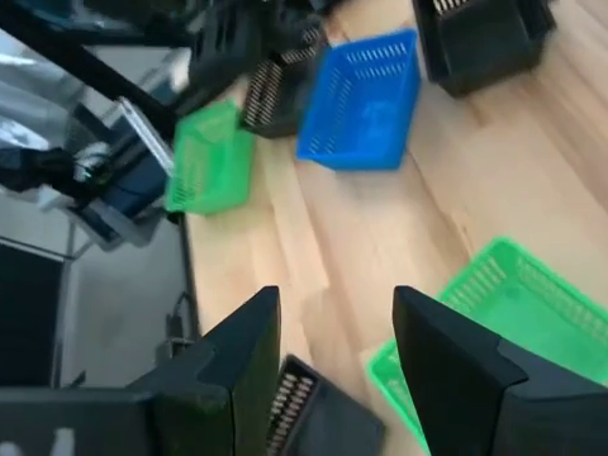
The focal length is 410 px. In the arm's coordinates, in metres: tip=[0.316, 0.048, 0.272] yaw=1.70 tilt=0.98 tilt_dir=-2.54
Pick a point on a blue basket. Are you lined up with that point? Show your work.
Blue basket: pixel (352, 137)
Spot straight below the gripper: (523, 393)
Gap right in the image ≈ -0.124 m
Gap up in the image ≈ 0.300 m
Image right, in the arm's axes = (cos(yaw), sin(yaw)) = (cos(1.70), sin(1.70)) = (-0.129, 0.992)
Image up, in the arm's axes = (-sin(yaw), cos(yaw)) = (-0.992, -0.129)
Move = gap right × image right + gap up × image up = -0.124 × (-0.129, 0.992) + 0.300 × (-0.992, -0.129) = (-0.282, -0.162) m
Goal = tip + move = (0.316, 0.048) + (-0.282, -0.162) = (0.034, -0.114) m
Length of the move = √((-0.282)² + (-0.162)²) = 0.325 m
Lined up (within 0.02 m)? 0.325 ≥ 0.02, so no
